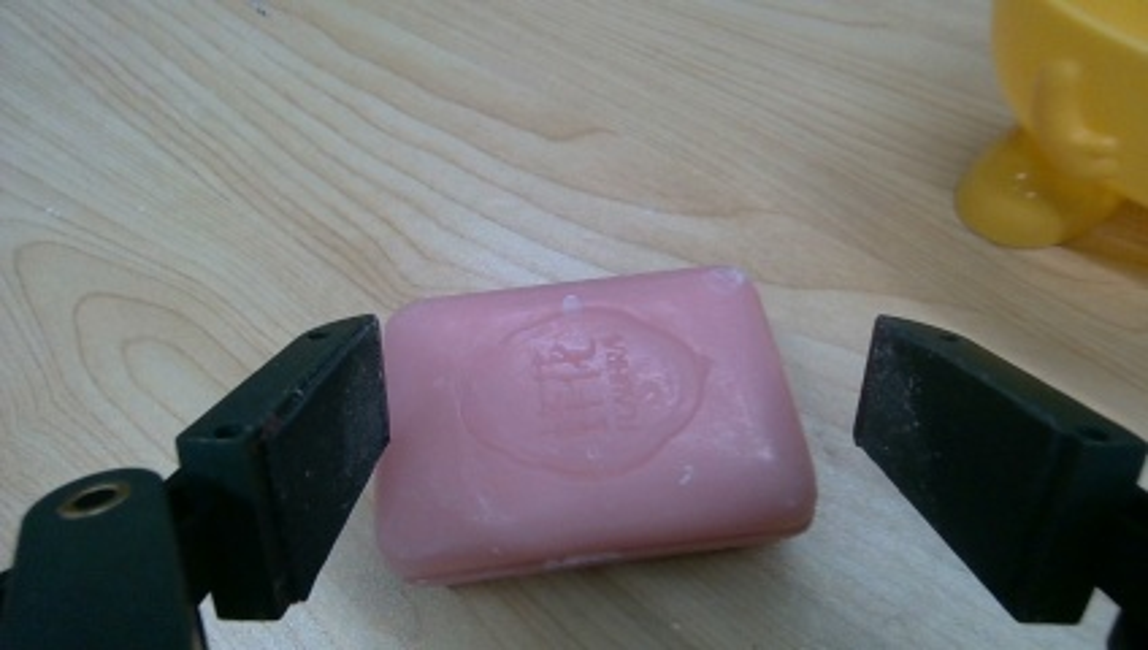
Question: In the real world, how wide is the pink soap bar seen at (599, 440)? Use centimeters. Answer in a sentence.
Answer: In reality, the pink soap bar seen at (599, 440) is 7.1 centimeters wide.

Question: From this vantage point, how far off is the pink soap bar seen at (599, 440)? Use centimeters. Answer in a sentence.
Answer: The pink soap bar seen at (599, 440) is at a depth of 10.2 centimeters.

